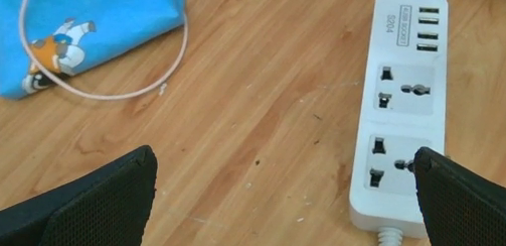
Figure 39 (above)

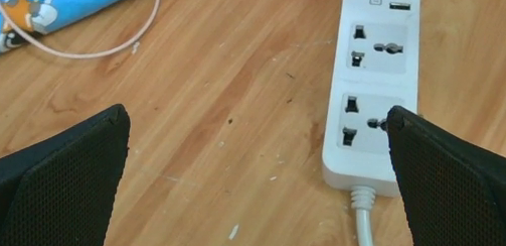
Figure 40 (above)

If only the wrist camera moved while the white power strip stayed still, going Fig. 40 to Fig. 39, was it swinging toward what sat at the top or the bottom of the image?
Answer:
the top
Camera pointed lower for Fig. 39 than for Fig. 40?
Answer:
no
